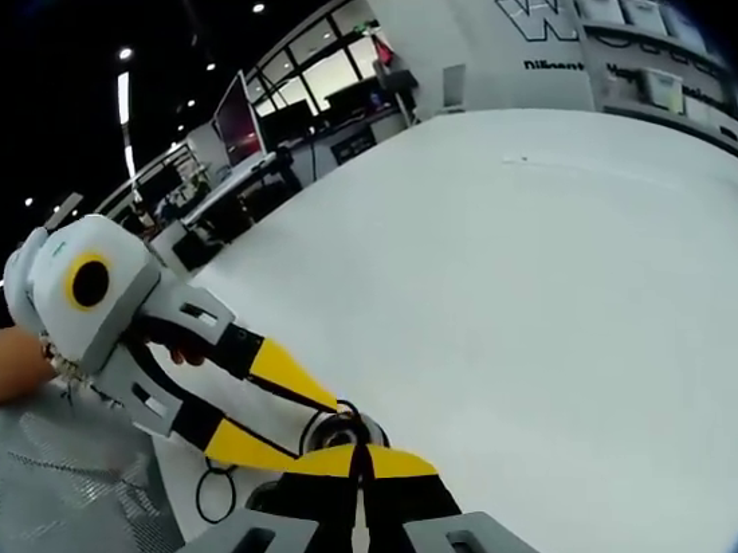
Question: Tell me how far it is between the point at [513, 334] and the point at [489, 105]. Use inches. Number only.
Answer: 75.4

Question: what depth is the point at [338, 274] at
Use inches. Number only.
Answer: 11.4

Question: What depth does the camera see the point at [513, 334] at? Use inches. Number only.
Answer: 6.3

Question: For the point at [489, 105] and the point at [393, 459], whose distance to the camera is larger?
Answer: point at [489, 105]

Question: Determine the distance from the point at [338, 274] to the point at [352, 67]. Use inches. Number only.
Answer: 138.4

